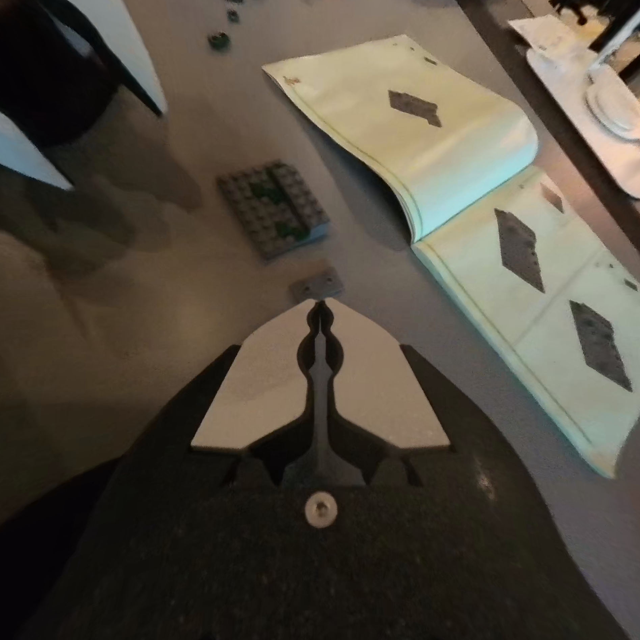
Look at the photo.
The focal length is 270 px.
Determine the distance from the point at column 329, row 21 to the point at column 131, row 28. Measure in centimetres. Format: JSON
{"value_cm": 24.2}
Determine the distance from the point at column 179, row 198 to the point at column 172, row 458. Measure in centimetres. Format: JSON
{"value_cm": 16.1}
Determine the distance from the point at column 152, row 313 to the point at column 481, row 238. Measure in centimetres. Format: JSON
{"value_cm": 23.4}
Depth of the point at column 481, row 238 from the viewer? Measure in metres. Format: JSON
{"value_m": 0.212}
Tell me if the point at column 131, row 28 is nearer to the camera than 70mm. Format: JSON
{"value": false}
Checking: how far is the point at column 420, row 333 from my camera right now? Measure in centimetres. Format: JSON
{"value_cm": 17.9}
